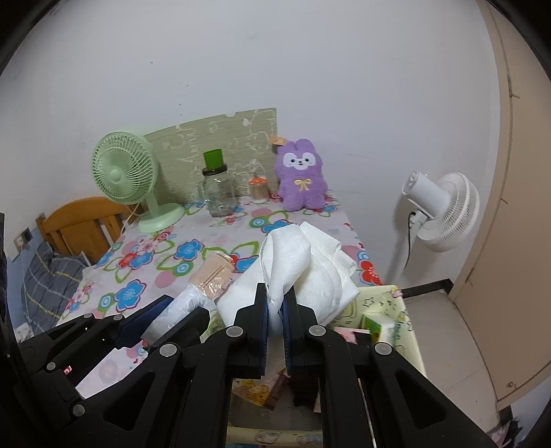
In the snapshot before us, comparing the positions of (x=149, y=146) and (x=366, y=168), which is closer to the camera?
(x=149, y=146)

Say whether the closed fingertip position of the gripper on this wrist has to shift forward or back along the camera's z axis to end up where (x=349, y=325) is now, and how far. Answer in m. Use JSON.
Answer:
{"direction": "forward", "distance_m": 0.104}

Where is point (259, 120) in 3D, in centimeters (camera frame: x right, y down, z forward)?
(-4.5, -35.9, 58.7)

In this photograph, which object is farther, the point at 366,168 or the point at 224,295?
the point at 366,168

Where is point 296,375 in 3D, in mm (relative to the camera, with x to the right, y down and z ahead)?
(9, 52, 66)

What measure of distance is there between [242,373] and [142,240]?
61.9 cm

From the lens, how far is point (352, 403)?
0.140 feet

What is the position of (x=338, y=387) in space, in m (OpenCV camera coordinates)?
(0.019, 0.045, 0.049)

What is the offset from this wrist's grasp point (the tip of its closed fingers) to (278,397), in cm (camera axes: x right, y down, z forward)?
(0.3, 11.6, 2.9)

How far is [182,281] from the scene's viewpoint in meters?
0.392

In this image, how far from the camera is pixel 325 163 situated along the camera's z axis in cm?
66.1

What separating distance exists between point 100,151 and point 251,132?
45.7 cm

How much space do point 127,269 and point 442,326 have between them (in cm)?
148.2

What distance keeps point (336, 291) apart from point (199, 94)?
0.688m

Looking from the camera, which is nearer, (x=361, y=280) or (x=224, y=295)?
(x=224, y=295)

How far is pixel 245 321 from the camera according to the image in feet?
0.297

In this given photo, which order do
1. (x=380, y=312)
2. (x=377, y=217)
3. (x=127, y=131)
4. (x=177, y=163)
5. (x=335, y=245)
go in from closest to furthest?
(x=335, y=245)
(x=380, y=312)
(x=127, y=131)
(x=177, y=163)
(x=377, y=217)

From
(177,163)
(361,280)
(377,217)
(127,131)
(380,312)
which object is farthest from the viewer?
(377,217)

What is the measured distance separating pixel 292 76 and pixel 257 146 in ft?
0.848

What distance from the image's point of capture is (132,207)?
2.264 feet

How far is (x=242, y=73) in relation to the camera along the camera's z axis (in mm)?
498

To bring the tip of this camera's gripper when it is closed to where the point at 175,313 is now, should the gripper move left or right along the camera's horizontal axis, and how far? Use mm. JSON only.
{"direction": "left", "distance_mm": 65}

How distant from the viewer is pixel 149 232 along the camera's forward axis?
1.905ft

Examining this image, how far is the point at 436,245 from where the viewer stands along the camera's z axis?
533 mm

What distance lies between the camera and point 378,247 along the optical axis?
33.50 inches

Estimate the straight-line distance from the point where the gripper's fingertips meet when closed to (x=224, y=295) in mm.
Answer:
37
